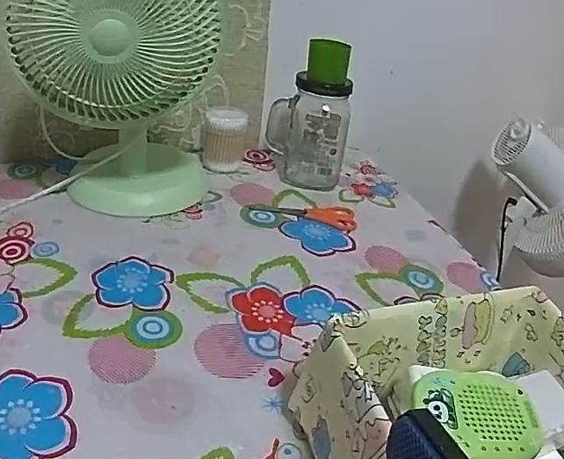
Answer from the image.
The point at column 474, row 195 or the point at column 148, row 166, farther from camera? Reply in plain English.
Between the point at column 148, row 166 and the point at column 474, row 195, the one that lies farther from the camera is the point at column 474, row 195.
How far from the camera would you say the point at column 250, row 176 is? Reply in plain English.
The point at column 250, row 176 has a depth from the camera of 28.4 in.
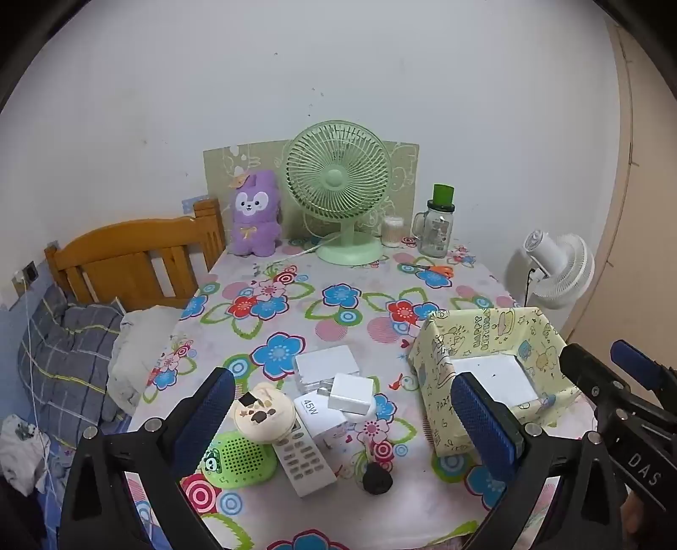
The point at column 261, row 471 or the point at column 412, row 211, farther from camera? Reply in plain English.
Between the point at column 412, row 211 and the point at column 261, row 471, the one that lies farther from the camera is the point at column 412, row 211.
How far from the camera would you say the point at column 542, row 251 is? Reply in plain English.
The point at column 542, row 251 has a depth from the camera of 25.4 in.
